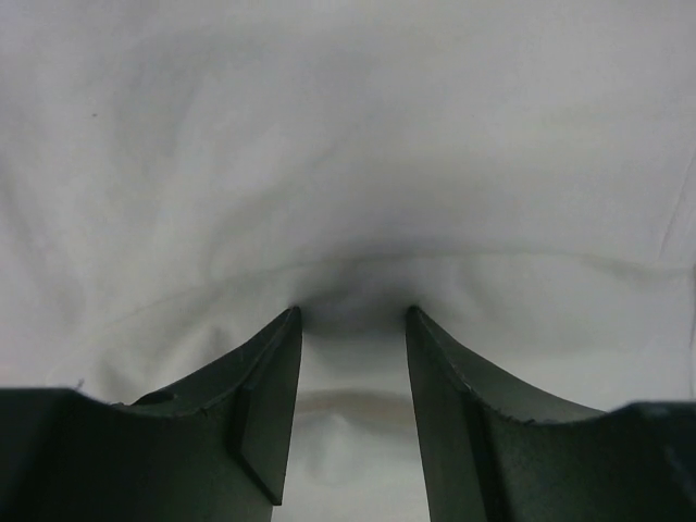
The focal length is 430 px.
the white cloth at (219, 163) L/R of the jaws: left
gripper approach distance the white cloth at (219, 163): 25 mm
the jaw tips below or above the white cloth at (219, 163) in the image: below
